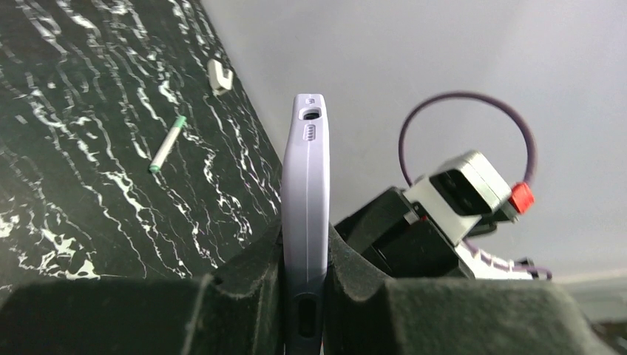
Would you say the green-white pen @ 167,144 sits under 86 cm away from the camera? Write 1 for yes and 0 for no. 1
What's the range from the camera to point 26,69? No need to be exact. 35 cm
What's the depth to point 25,136? No need to be exact. 33 cm
Point 137,60: less than 70 cm from camera? Write 1 for yes and 0 for no. 1
